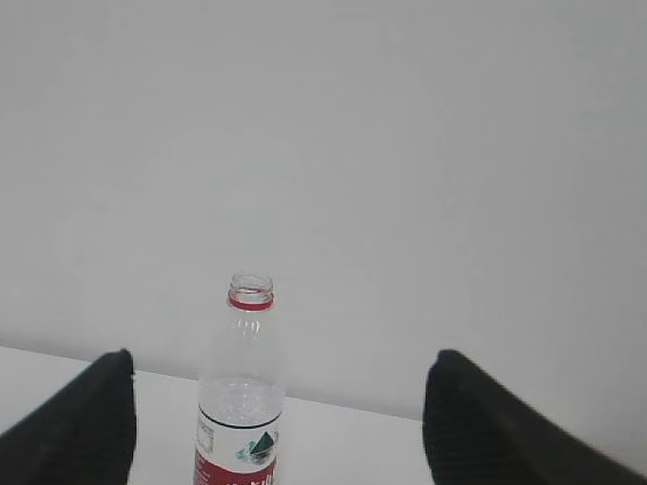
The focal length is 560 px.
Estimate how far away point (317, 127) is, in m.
0.54
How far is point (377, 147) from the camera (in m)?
0.54
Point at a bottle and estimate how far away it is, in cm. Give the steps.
Location: (240, 384)
Edges: (198, 410), (280, 414)
Apparent span = sqrt((280 - 198)**2 + (414 - 410)**2) = 82 px
Actual span ~ 5.8 cm
Distance = focal length * actual span / apparent span = 560 * 5.8 / 82 = 39.6 cm
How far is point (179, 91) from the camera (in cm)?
55.0
